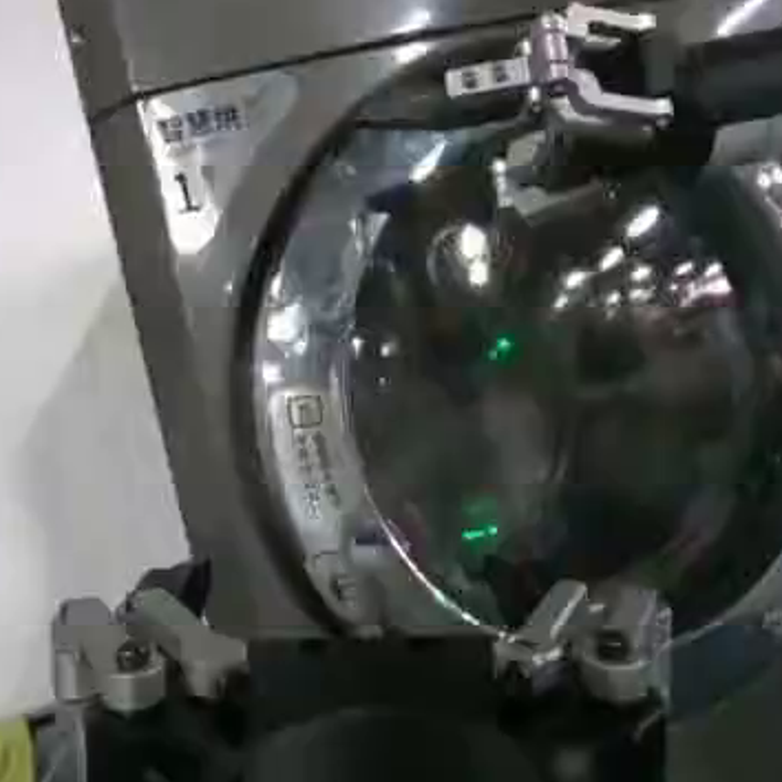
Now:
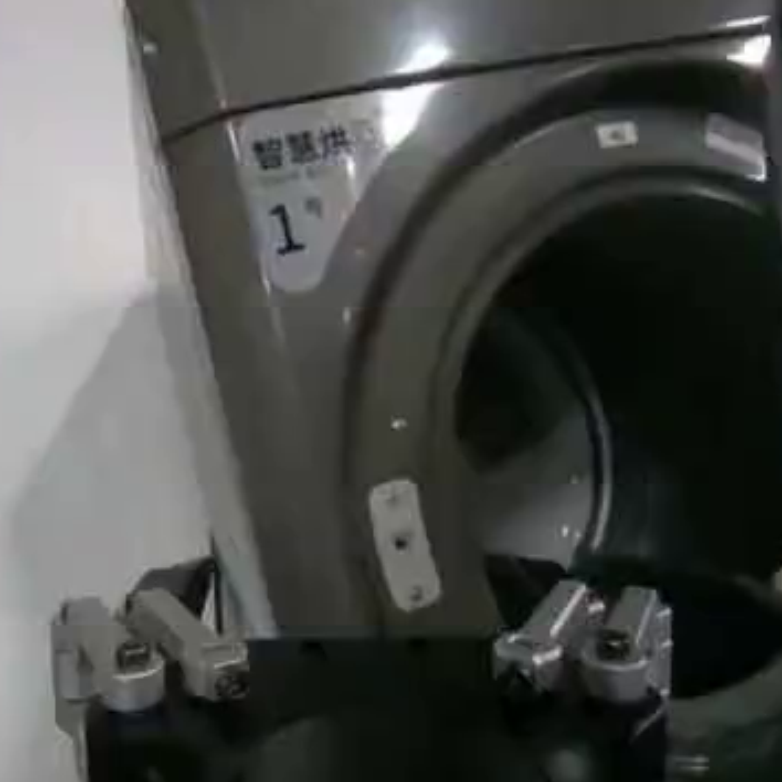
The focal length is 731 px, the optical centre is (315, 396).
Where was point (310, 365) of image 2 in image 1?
[204, 307]
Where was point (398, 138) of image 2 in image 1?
[283, 113]
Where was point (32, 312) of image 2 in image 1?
[39, 263]
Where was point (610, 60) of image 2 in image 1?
[480, 38]
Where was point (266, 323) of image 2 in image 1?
[169, 272]
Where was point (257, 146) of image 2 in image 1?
[162, 124]
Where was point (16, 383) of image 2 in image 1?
[26, 328]
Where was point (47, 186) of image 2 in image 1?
[51, 147]
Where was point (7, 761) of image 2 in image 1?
[22, 657]
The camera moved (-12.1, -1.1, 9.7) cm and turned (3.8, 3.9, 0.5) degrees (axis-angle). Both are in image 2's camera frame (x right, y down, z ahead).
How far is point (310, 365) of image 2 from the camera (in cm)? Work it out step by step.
In image 1: (204, 307)
Lens distortion: small
With the camera's turn undone = (204, 307) rotated by (-3.8, -3.9, -0.5) degrees = (153, 356)
Parallax in x = 153 - 310 = -157 px
Pixels from centre = 153 - 315 = -162 px
Depth = (focal length · move right - pixels from centre · move ahead) / parallax = (731 · (-12.1) - (-162) · 9.7) / (-157) = (-8845.1 - (-1571.4)) / (-157) = -7273.7 / (-157) = 46.3 cm
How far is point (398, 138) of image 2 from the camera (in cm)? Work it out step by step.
In image 1: (283, 113)
Lens distortion: small
With the camera's turn undone = (283, 113) rotated by (-3.8, -3.9, -0.5) degrees = (232, 167)
Parallax in x = 232 - 398 = -166 px
Pixels from centre = 232 - 315 = -83 px
Depth = (focal length · move right - pixels from centre · move ahead) / parallax = (731 · (-12.1) - (-83) · 9.7) / (-166) = (-8845.1 - (-805.1)) / (-166) = -8040 / (-166) = 48.4 cm
